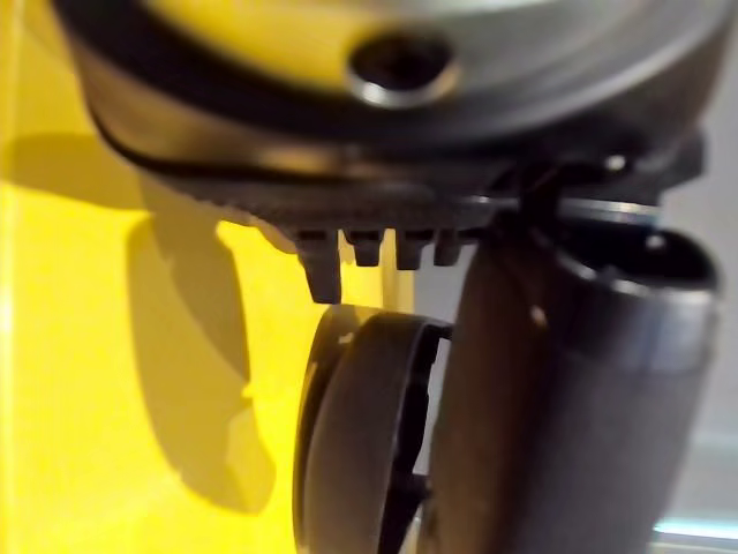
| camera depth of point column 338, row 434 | 6.0 inches |
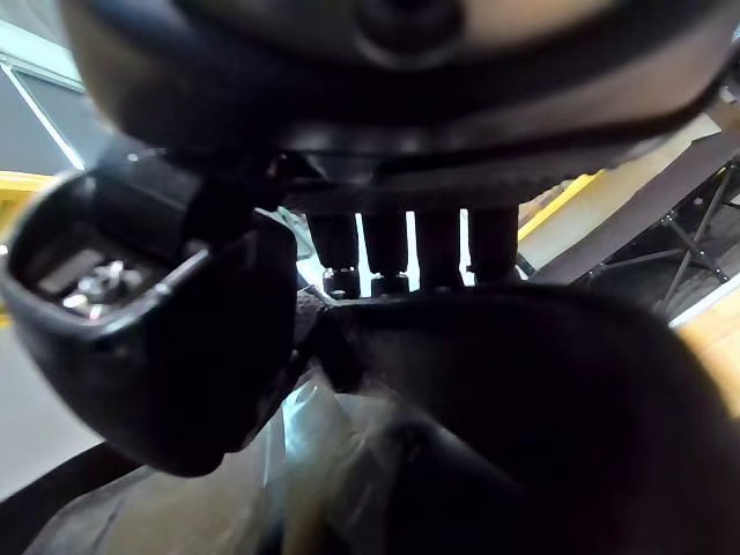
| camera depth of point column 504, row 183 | 2.6 inches |
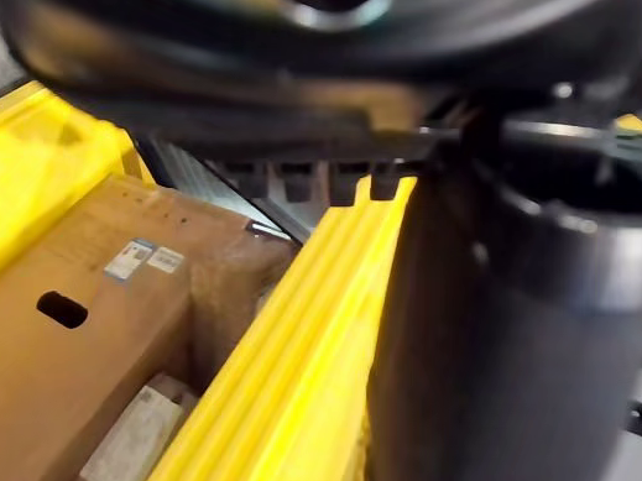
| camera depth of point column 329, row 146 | 2.5 inches |
